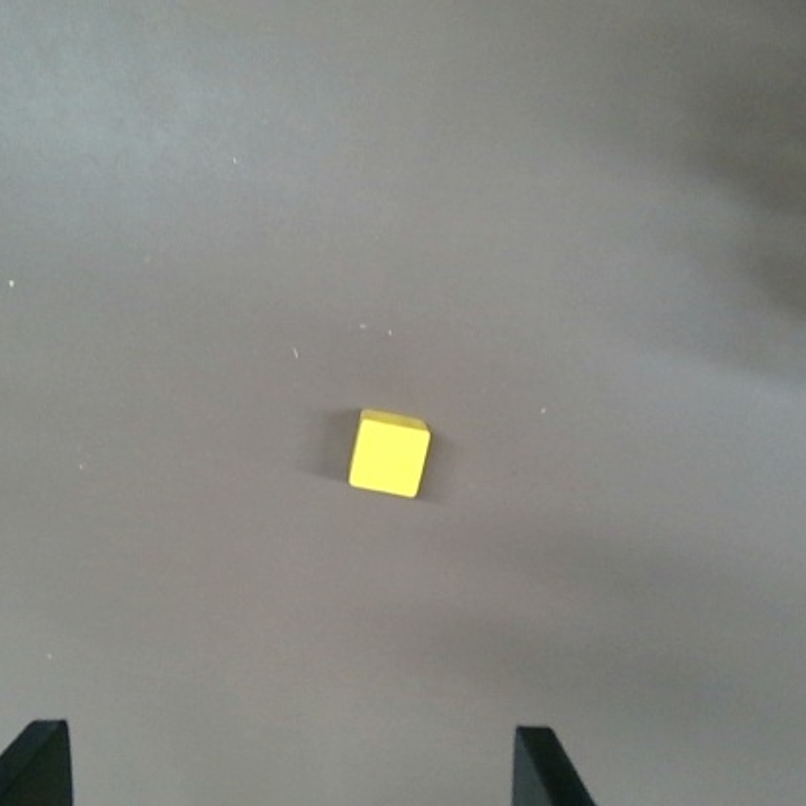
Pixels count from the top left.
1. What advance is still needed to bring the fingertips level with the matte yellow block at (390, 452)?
38.6 centimeters
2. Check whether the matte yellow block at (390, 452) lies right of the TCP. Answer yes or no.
Yes
